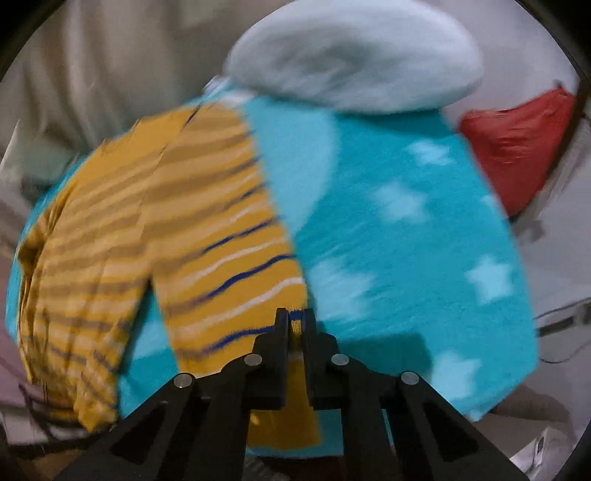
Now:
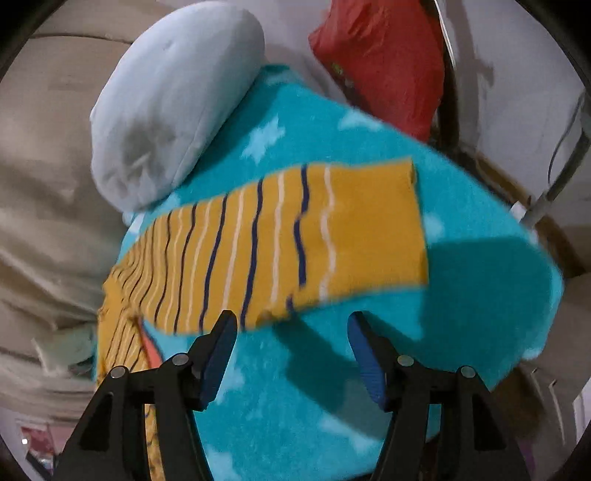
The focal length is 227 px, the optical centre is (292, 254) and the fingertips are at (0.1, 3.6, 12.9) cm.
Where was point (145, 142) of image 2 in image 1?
[359, 60]
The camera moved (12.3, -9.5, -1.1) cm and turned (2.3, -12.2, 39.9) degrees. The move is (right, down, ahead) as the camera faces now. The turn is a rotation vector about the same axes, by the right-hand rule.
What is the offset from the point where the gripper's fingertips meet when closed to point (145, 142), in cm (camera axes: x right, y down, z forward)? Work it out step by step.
In image 1: (359, 60)
Lens distortion: too large to triangulate
Depth ≈ 19.7 cm
Right of the camera ≈ -16.8 cm
Down from the camera ≈ -12.9 cm
Offset = (right, down, depth) - fingertips = (-16.8, -12.9, 19.7) - (0.1, 3.6, 12.9) = (-16.9, -16.5, 6.8) cm
Is that point where the fingertips would close? no
